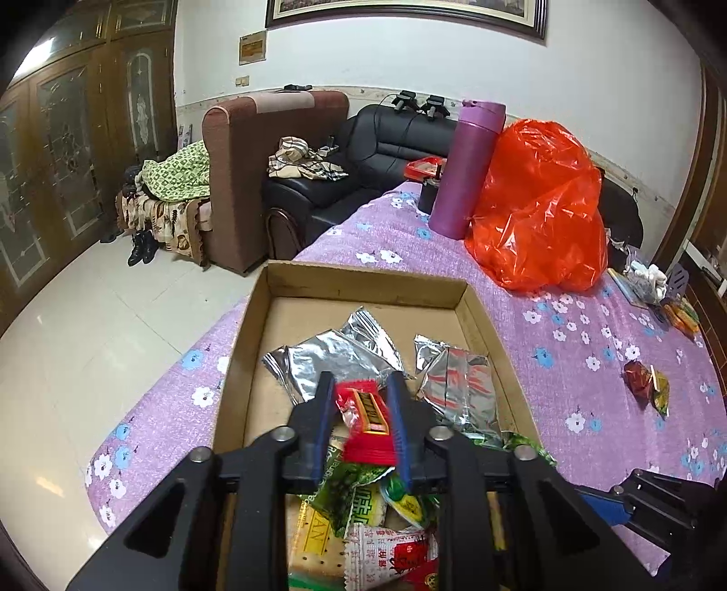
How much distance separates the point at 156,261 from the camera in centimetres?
152.0

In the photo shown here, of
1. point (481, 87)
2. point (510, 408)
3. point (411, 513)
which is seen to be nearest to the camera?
point (411, 513)

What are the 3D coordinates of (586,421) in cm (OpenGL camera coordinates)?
(22.6, -11.6, -19.5)

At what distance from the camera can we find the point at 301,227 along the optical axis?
1.238m

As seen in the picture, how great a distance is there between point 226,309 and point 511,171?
1317 millimetres

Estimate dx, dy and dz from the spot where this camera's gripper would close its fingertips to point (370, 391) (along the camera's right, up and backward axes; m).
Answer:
(0.005, -0.016, -0.032)

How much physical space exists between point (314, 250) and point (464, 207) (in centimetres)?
22.4

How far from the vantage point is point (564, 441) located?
0.183 meters

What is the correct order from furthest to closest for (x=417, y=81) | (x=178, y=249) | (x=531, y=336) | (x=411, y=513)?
(x=178, y=249) → (x=417, y=81) → (x=531, y=336) → (x=411, y=513)

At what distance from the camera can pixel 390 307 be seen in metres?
0.277

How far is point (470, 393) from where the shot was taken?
0.603 ft

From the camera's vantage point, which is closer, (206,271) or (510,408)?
(510,408)

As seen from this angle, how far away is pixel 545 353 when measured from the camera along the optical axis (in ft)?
0.837

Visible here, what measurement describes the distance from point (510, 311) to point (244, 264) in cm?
137.0

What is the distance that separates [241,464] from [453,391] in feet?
0.500

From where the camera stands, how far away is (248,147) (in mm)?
1014

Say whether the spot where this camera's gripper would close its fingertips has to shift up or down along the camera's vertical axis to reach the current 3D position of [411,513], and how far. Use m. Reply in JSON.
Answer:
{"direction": "down", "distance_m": 0.064}

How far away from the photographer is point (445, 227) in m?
0.391

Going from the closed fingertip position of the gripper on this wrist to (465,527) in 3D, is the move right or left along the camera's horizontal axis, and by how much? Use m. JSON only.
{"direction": "right", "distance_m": 0.022}

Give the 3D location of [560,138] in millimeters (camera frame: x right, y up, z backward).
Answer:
(273, 231, -259)

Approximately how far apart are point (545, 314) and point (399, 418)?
30.8 centimetres

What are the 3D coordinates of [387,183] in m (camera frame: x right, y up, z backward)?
(0.132, 0.651, -1.381)

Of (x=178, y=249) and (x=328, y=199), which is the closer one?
(x=328, y=199)

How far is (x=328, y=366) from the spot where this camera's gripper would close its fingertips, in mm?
62

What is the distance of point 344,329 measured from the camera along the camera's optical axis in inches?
8.49

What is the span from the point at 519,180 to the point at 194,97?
10.124ft

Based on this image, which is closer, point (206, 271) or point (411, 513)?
point (411, 513)
